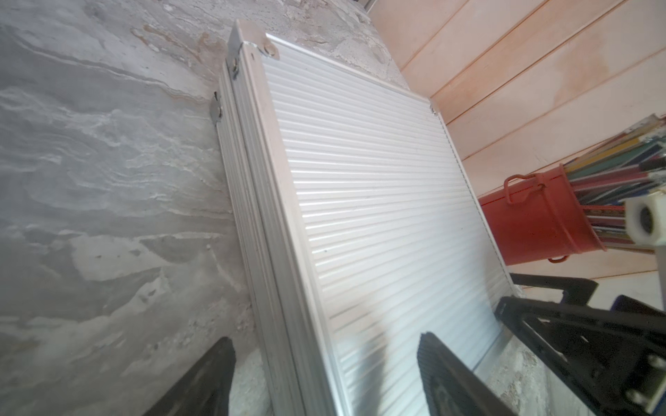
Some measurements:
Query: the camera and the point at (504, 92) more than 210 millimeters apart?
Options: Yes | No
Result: Yes
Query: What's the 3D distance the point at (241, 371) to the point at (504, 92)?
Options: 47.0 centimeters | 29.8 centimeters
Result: 47.0 centimeters
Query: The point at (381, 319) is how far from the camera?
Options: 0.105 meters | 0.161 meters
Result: 0.105 meters
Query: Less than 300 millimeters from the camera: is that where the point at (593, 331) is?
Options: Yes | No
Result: Yes
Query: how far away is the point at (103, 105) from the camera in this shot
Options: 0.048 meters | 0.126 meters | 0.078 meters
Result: 0.126 meters
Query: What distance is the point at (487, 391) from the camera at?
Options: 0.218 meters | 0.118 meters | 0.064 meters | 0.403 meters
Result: 0.064 meters
